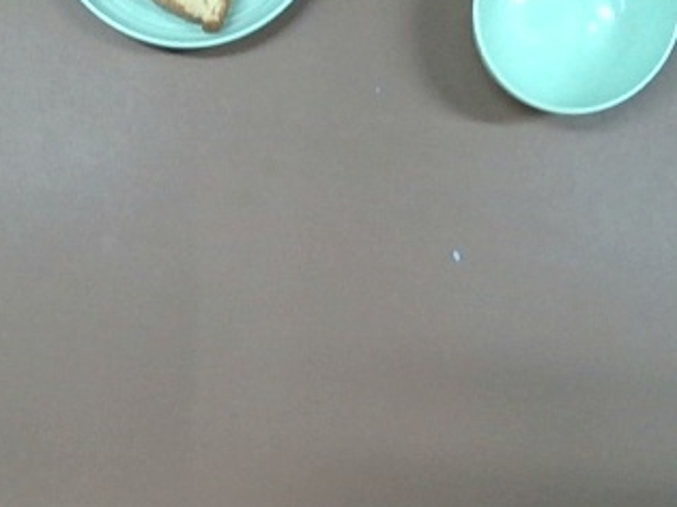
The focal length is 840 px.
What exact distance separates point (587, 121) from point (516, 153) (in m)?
0.055

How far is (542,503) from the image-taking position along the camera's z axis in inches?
25.36

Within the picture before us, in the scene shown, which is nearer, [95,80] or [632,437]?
[95,80]

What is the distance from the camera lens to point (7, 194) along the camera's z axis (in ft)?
1.956

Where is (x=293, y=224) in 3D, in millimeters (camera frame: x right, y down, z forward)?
(-34, -20, 618)

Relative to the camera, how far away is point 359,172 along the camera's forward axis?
2.041ft

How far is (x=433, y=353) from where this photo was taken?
632 mm

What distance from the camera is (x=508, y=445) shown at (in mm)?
640

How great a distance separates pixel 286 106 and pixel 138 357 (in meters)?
0.214

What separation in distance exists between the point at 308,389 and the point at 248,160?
0.176 metres

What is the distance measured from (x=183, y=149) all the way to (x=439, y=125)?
0.185 meters

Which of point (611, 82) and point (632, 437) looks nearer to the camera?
point (611, 82)

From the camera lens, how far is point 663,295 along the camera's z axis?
0.648 meters

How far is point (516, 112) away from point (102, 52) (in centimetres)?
30.0

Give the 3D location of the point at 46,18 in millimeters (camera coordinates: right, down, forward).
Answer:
(-209, -167, 596)

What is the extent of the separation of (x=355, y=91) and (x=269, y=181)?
88 millimetres

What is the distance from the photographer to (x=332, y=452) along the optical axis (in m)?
0.626

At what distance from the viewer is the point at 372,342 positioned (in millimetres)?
627

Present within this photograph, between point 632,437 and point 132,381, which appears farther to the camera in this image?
point 632,437

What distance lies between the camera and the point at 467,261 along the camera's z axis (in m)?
0.632

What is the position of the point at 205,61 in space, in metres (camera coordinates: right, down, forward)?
(-0.097, -0.136, 0.608)
